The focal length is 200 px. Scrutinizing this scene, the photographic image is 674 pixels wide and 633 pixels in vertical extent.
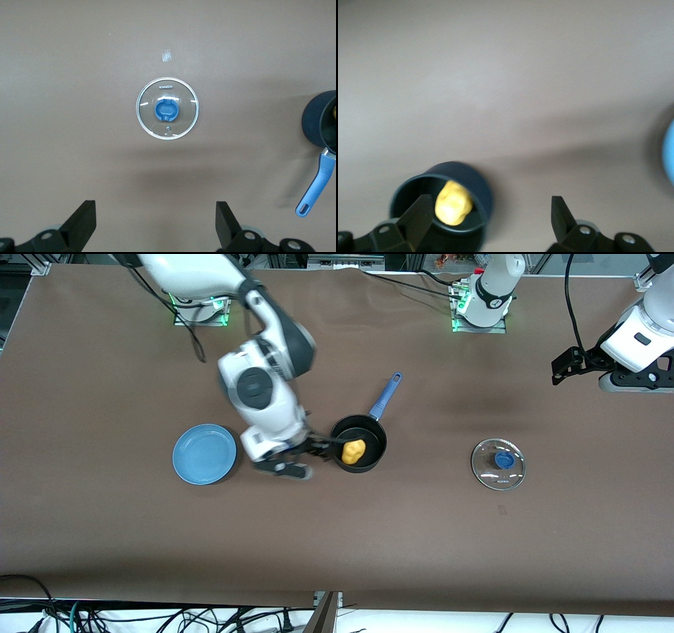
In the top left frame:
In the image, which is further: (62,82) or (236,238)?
(62,82)

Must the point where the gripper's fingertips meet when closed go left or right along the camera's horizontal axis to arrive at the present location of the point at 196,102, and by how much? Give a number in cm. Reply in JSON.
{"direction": "right", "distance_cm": 8.4}

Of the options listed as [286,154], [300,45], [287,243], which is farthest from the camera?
[286,154]

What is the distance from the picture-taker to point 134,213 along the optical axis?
2.014 ft

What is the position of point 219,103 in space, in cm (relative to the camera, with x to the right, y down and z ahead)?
(13.7, -6.7, 55.5)

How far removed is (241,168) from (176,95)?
0.278 m

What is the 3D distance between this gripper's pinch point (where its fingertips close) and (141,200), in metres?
0.474

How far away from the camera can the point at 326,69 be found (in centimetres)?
53.0

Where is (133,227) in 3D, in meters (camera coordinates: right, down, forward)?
(-0.112, 0.303, 0.621)

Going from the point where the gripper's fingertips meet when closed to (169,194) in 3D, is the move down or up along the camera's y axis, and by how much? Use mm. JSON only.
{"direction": "down", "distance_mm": 131}

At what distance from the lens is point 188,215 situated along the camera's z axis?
60.7 cm

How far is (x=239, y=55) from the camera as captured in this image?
53.4cm

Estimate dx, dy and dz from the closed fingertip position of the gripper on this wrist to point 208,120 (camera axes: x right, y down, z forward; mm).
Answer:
(117, -82, 399)

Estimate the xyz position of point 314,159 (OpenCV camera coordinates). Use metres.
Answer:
(0.409, 0.087, 0.568)

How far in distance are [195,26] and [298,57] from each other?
28.2 centimetres

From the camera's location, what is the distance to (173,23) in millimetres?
528

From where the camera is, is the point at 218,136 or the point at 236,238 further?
the point at 218,136

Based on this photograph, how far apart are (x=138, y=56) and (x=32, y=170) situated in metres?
0.463

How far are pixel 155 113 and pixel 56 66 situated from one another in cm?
30.7

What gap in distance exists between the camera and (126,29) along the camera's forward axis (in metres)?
0.535

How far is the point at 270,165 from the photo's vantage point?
0.575 m

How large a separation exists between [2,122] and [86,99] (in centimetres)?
26.4

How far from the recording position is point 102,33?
0.539 meters

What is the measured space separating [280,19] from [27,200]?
2.915 ft

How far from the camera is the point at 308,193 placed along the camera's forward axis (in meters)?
0.492

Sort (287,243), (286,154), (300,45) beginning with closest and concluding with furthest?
(287,243) < (300,45) < (286,154)
